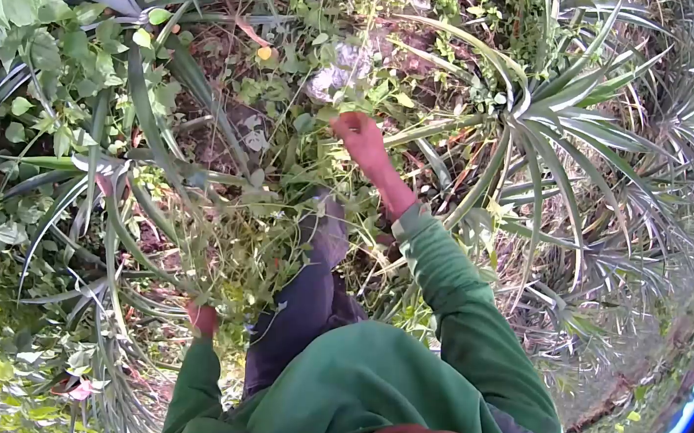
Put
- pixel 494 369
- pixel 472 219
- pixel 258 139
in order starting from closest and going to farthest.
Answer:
pixel 494 369, pixel 258 139, pixel 472 219

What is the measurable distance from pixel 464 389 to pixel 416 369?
0.178 feet

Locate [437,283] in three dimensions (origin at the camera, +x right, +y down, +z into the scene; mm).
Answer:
(138, 103, 433)

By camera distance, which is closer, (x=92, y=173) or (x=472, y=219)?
(x=92, y=173)

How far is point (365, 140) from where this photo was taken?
1.615 ft

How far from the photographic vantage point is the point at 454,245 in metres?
0.435

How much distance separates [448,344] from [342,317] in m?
0.376

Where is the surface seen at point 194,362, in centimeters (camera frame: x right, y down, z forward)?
(-28.0, 30.0, 48.7)

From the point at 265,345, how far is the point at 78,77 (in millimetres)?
707

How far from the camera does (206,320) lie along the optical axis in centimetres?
55.2

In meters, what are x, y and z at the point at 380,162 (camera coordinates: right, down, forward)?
(0.056, -0.086, 0.486)

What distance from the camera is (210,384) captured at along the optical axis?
1.568 feet

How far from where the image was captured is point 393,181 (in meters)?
0.478

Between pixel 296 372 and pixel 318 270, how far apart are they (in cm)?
37.4

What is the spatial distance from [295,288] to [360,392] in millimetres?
349

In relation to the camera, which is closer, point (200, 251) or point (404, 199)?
point (404, 199)

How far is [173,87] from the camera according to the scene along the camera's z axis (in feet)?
1.849

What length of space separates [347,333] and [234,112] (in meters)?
0.750

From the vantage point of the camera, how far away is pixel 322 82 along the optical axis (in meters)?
0.697

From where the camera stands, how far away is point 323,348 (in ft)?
0.904

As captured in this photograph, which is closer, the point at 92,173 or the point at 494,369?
the point at 494,369

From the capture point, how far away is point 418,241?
0.446 metres

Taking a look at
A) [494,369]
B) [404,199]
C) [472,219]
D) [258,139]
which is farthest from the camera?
[472,219]
